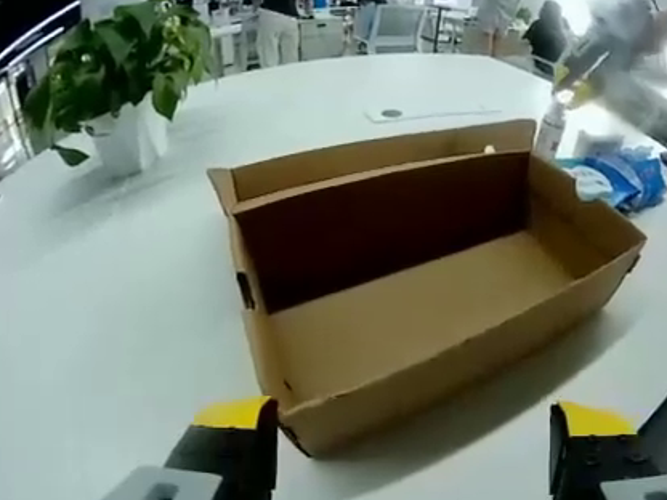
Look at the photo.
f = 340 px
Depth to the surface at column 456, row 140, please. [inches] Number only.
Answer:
16.5
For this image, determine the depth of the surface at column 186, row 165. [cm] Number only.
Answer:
50.5
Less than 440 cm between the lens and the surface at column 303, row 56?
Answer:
yes
